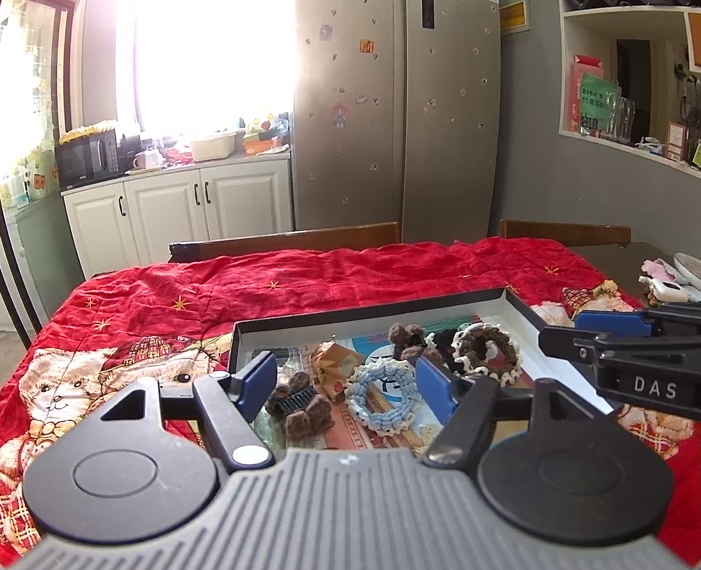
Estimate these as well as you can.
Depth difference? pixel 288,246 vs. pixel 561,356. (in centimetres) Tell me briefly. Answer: by 49.2 cm
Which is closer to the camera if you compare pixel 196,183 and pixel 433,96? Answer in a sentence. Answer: I'd say pixel 433,96.
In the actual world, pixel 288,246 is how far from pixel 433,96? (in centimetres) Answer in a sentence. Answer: I'd say 99.3 cm.
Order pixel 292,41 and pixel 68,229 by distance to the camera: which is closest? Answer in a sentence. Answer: Pretty sure it's pixel 292,41.
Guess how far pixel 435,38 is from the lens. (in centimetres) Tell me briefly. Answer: Depth: 106.2 cm.
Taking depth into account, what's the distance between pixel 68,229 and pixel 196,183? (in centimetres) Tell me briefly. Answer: Estimated: 98.0 cm.
